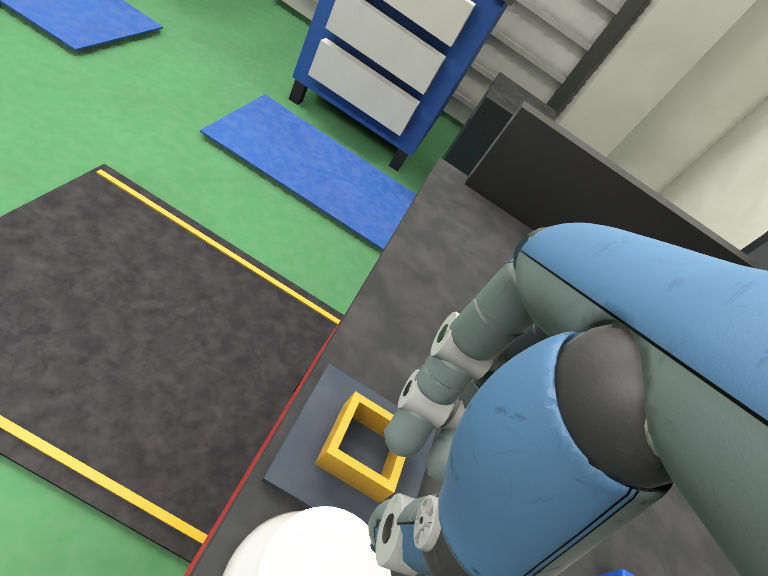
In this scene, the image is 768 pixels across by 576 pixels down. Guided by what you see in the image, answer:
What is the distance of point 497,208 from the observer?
0.938 meters

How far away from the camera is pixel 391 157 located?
2.665 metres

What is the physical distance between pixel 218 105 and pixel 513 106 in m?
1.375

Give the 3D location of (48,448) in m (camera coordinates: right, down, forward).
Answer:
(-0.765, 0.366, 1.067)

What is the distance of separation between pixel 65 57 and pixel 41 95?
30.5 cm

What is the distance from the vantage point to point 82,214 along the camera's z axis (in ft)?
4.908

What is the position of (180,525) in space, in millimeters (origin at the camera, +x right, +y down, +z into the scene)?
(-474, 553, 1091)

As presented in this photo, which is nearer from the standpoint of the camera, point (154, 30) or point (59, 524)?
point (59, 524)

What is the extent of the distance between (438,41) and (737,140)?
2.070 meters

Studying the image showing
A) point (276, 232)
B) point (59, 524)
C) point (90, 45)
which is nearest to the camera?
point (59, 524)

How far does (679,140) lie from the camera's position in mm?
3155

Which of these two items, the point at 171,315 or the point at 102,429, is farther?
the point at 171,315

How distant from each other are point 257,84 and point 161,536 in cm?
219.0

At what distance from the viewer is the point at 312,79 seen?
8.003 ft

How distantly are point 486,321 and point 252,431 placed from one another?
4.048 ft

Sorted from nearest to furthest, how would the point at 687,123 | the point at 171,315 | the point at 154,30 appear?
the point at 171,315 < the point at 154,30 < the point at 687,123

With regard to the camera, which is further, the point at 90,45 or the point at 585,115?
the point at 585,115

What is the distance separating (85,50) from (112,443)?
178.1 cm

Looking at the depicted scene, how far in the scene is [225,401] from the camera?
1330 mm

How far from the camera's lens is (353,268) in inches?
76.57

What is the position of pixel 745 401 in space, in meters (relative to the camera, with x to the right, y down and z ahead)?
(0.058, 0.018, 0.075)

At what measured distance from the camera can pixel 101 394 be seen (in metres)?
1.195

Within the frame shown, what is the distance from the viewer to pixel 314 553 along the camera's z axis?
1.080 feet
